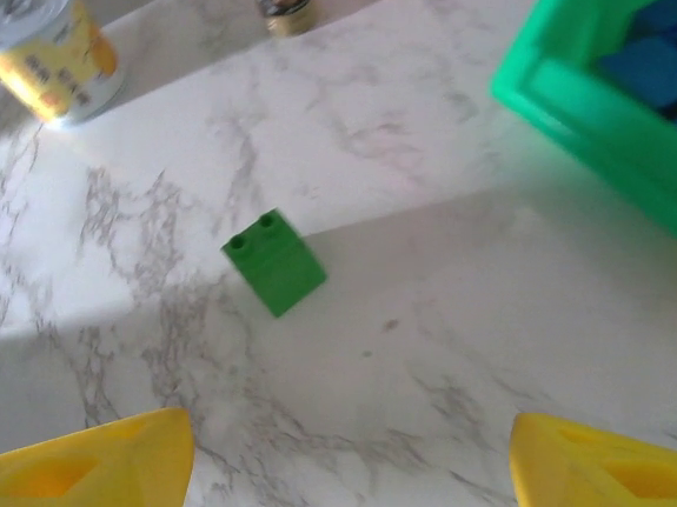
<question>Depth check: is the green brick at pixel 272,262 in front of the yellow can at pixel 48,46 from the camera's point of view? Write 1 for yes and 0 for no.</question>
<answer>1</answer>
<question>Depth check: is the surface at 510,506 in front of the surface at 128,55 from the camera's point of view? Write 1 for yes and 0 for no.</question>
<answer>1</answer>
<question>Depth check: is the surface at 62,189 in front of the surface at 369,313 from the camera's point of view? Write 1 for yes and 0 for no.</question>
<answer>0</answer>
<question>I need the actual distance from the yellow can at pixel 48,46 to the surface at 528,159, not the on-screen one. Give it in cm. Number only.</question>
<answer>29.4</answer>
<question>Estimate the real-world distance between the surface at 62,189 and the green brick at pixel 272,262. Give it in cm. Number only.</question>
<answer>18.0</answer>
